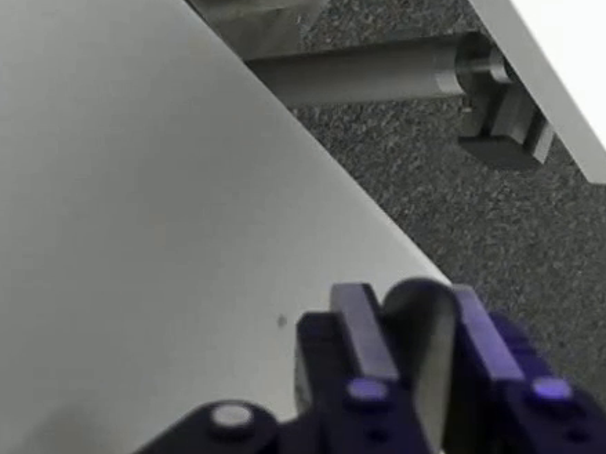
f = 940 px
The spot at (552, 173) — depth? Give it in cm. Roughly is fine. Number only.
183
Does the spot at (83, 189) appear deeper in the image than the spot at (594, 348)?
no
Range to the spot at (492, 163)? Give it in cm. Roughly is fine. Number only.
61
